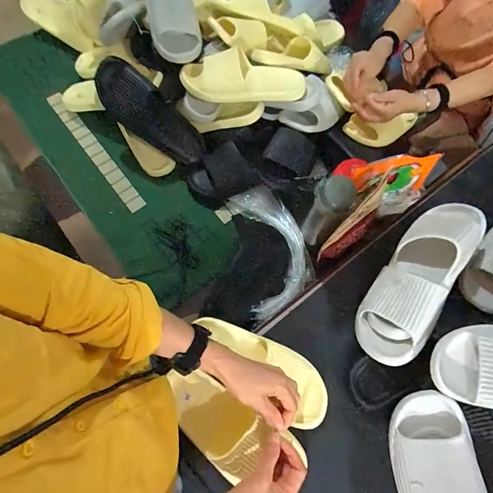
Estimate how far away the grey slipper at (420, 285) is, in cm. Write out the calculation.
Opposite edges: (460, 203), (375, 361)
Physical size across the line of sight ≈ 30.2 cm
Size in the image = sqrt((460 - 375)^2 + (361 - 203)^2) = 179 px
Focal length ≈ 330 px
Depth = focal length * physical size / size in the image = 330 * 30.2 / 179 = 55.7 cm
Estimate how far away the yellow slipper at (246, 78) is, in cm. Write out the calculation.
Opposite edges: (179, 77), (303, 74)
Physical size across the line of sight ≈ 26.8 cm
Size in the image = sqrt((303 - 179)^2 + (77 - 74)^2) = 124 px
Depth = focal length * physical size / size in the image = 330 * 26.8 / 124 = 71.3 cm
